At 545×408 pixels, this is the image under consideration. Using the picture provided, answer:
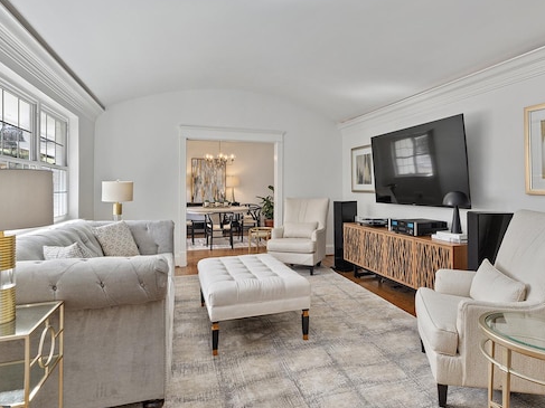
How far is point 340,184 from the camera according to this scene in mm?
6166

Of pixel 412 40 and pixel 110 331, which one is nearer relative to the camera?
pixel 110 331

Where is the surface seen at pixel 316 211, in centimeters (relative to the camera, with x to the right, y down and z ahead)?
(67, 11, 539)

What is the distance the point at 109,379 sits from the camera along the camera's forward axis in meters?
1.84

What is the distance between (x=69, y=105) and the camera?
3988 mm

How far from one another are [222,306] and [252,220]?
4686 millimetres

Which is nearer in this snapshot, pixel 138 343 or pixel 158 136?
pixel 138 343

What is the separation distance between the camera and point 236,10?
105 inches

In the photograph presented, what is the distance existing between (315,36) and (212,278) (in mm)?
2240

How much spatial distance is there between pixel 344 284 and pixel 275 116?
115 inches

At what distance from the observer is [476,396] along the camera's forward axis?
1975 mm

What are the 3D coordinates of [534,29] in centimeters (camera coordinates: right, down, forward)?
(192, -128, 243)

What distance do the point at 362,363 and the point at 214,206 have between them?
6098 millimetres

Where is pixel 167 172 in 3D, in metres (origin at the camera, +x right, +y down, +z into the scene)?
(-1.55, -0.47, 5.42)

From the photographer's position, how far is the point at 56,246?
2543 mm

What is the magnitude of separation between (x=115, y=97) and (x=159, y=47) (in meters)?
1.79

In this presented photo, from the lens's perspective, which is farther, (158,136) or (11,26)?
(158,136)

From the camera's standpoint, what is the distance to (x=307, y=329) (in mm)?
2759

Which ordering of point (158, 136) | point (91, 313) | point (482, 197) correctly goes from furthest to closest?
point (158, 136), point (482, 197), point (91, 313)

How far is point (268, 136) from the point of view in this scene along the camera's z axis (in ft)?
18.9

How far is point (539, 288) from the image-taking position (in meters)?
1.80

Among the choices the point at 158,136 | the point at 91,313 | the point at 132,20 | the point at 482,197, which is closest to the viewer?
the point at 91,313

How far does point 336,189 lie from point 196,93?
9.09 feet
